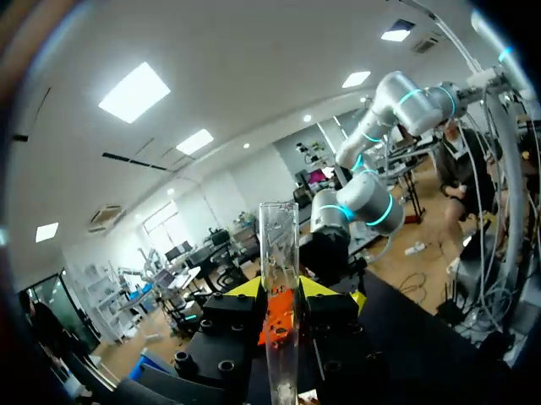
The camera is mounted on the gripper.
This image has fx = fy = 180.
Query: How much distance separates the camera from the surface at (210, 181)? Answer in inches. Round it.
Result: About 190 in.
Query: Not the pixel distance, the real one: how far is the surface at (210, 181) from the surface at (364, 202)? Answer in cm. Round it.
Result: About 502 cm.
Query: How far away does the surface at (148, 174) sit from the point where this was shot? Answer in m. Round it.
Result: 2.69 m from the camera.
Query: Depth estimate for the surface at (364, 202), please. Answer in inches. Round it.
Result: About 14 in from the camera.
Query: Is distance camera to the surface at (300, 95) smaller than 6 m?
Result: Yes
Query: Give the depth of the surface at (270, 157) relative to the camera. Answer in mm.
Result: I'd say 5035 mm.
